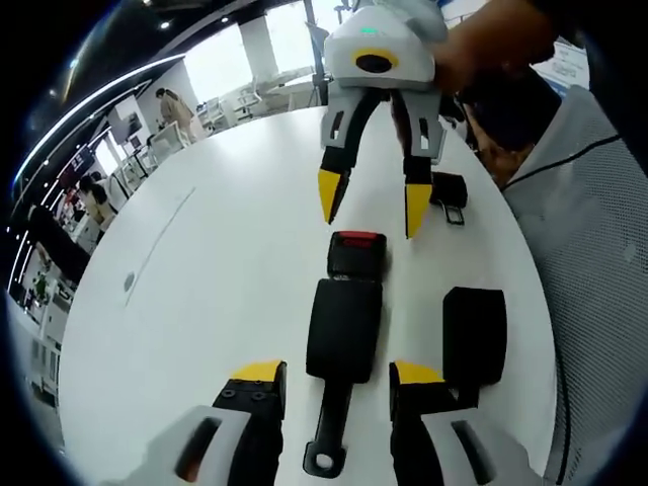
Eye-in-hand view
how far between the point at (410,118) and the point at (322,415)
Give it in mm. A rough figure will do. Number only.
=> 239
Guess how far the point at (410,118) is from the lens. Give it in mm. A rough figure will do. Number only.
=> 140
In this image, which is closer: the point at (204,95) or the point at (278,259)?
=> point at (278,259)
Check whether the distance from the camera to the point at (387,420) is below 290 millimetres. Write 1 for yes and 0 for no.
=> 1
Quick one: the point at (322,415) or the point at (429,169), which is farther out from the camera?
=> point at (429,169)
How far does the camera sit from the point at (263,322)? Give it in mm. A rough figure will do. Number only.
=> 182
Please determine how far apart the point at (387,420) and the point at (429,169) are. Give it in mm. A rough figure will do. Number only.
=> 197
